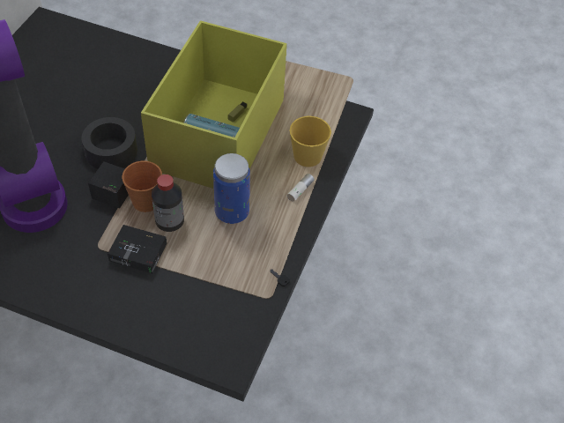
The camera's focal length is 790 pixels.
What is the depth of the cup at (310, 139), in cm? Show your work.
Actual size ~ 10.6 cm
Endpoints: (310, 116), (310, 166)
Size in the image = 166 - 116 = 50 px
Depth = focal length * actual size / size in the image = 790 * 10.6 / 50 = 167.5 cm
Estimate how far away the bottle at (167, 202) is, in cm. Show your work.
Actual size ~ 5.7 cm
Endpoints: (152, 204), (182, 201)
Size in the image = sqrt((182 - 152)**2 + (204 - 201)**2) = 30 px
Depth = focal length * actual size / size in the image = 790 * 5.7 / 30 = 150.1 cm
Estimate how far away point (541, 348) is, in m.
2.219
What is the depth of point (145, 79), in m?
1.837
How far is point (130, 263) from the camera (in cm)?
150.7
